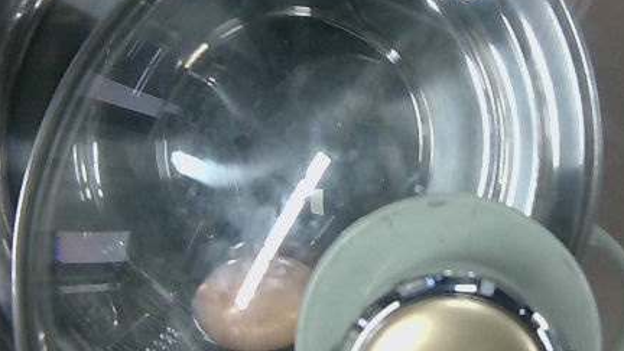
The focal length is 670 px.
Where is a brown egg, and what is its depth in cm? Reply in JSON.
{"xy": [250, 321], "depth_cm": 24.6}
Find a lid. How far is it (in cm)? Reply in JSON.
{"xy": [363, 42], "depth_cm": 25.7}
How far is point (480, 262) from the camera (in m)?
0.158
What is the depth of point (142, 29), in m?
0.191
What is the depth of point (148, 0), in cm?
18.6
